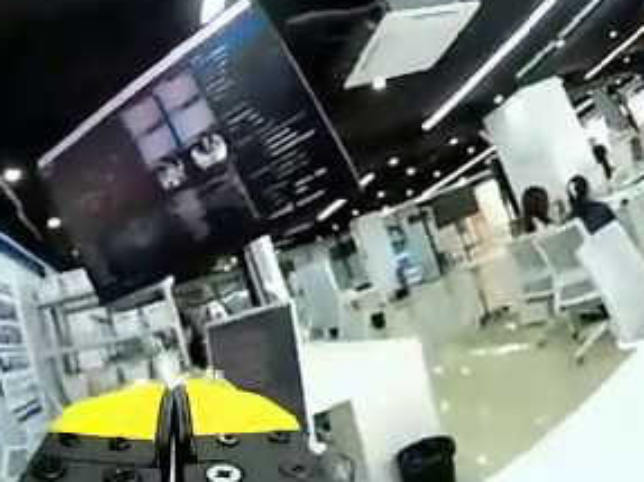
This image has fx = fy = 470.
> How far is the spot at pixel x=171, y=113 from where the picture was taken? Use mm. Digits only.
769
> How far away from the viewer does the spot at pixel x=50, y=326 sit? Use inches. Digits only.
176.9
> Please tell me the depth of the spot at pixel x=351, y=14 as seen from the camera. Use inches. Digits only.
116.9
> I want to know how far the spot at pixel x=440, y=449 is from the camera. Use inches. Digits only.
73.2
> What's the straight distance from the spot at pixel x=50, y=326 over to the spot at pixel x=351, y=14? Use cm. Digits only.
430.9
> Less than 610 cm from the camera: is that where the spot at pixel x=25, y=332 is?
yes
